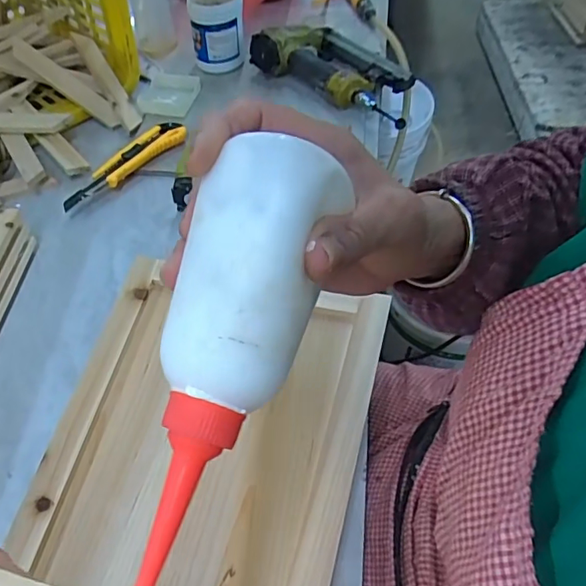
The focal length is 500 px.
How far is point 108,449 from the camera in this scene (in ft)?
1.247

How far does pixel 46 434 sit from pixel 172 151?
15.05 inches

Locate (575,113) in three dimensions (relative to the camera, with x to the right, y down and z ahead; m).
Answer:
(0.859, -0.551, 1.706)

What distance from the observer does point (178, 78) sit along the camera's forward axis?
71.6cm

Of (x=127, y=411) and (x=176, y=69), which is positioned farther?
(x=176, y=69)

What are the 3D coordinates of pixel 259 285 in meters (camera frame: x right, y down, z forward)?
(-0.012, -0.002, 0.171)

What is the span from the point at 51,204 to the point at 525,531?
0.569 m

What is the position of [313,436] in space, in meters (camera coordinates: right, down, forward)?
(0.014, 0.109, 0.380)

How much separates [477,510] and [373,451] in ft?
0.710

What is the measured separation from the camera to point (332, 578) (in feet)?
1.121

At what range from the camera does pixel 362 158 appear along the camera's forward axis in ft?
0.748

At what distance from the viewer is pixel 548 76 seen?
1.816 meters

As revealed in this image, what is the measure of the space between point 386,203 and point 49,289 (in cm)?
41.6

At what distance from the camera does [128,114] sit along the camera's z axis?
0.673 metres

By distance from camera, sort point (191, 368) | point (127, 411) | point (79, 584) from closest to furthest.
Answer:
point (191, 368) < point (79, 584) < point (127, 411)

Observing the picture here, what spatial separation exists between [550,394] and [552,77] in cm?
189.0

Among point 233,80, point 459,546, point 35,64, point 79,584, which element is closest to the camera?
point 459,546

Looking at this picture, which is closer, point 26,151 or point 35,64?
point 26,151

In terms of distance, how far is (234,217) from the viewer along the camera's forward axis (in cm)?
17.8

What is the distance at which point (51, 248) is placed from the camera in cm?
54.0

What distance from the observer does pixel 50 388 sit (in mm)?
426

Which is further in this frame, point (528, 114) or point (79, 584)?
point (528, 114)

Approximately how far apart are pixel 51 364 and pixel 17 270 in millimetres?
123
